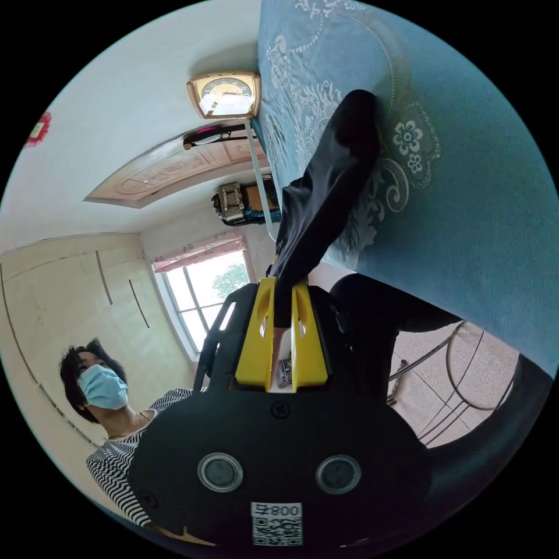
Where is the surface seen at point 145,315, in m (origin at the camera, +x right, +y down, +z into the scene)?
(-3.361, 0.753, 3.134)

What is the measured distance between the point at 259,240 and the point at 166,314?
3.383 metres

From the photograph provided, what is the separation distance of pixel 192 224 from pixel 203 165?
74.59 inches

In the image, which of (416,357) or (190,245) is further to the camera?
(190,245)

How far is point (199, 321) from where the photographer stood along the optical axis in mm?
4478

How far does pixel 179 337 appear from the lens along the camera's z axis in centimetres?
426.0

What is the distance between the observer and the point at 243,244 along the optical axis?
11.759ft

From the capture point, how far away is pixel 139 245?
316.0cm

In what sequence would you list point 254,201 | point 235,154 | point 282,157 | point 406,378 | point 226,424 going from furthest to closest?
point 254,201
point 235,154
point 406,378
point 282,157
point 226,424

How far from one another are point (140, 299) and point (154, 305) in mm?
531

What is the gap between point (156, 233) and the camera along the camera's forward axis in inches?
127.76

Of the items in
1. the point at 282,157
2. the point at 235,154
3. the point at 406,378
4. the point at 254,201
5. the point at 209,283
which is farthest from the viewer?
the point at 209,283

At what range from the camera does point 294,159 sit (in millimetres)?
532

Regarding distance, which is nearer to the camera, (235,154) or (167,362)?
(235,154)

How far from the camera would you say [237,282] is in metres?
4.137

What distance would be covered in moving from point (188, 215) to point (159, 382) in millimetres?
4132

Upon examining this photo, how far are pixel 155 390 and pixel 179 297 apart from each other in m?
2.605

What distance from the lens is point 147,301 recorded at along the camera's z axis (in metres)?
3.311

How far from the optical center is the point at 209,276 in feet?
13.122

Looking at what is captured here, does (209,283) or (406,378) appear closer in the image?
(406,378)

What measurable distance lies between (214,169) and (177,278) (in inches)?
123.11

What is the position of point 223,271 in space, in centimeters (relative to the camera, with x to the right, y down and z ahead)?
(-150.6, -33.9, 398.9)

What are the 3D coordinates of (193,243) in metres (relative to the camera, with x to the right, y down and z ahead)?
(-2.106, -0.968, 3.450)
